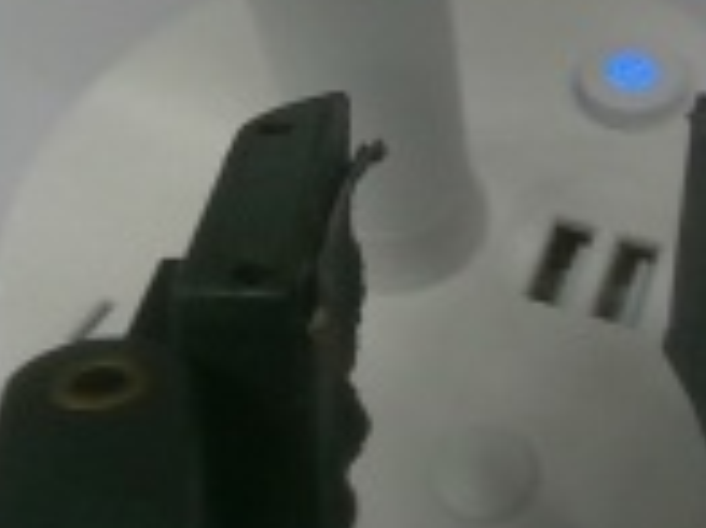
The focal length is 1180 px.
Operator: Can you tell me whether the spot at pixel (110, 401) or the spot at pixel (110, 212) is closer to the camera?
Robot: the spot at pixel (110, 401)
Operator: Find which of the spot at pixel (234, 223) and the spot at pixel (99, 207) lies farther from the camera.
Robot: the spot at pixel (99, 207)
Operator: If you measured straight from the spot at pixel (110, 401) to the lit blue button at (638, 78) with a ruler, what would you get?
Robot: 11.5 centimetres
